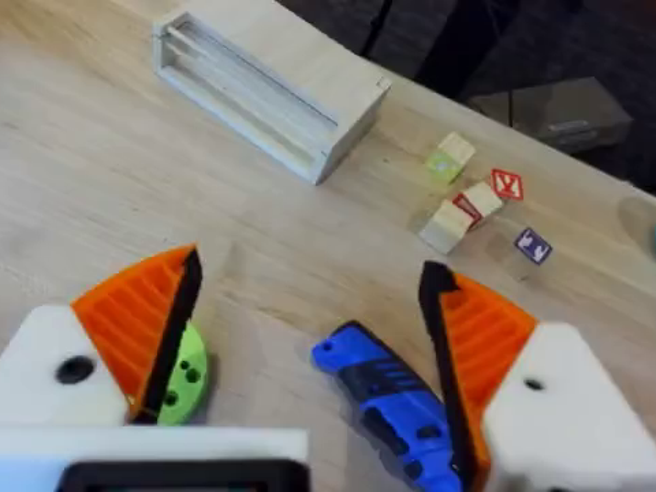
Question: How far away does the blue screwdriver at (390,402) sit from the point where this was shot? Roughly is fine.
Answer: About 33 cm

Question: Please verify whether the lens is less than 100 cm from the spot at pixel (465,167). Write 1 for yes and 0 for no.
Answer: 1

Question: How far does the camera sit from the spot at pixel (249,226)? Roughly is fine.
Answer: About 40 cm

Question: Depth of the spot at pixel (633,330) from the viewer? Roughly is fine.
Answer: About 47 cm

